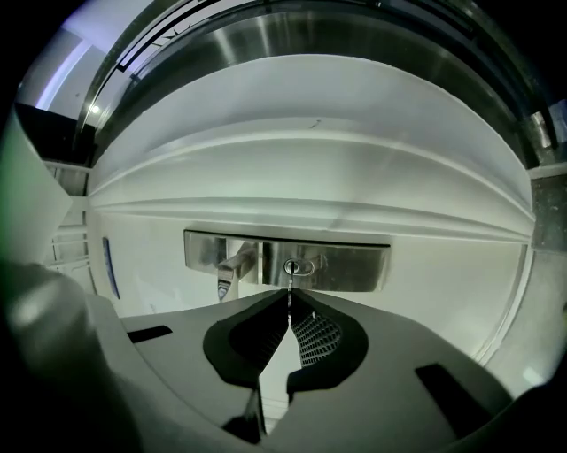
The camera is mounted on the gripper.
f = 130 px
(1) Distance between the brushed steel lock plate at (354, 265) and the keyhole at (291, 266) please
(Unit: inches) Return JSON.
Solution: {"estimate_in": 3.3}
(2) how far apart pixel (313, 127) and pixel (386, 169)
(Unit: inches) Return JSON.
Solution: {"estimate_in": 3.3}
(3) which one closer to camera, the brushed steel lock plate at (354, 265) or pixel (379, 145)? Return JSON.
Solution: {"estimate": "pixel (379, 145)"}
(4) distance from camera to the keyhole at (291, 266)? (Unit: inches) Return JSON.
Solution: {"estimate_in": 6.8}
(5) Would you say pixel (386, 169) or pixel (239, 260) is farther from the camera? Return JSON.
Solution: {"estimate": "pixel (239, 260)"}
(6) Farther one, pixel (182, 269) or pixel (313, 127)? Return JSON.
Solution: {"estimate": "pixel (182, 269)"}
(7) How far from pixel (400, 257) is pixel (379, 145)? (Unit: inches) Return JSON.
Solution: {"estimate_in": 5.9}
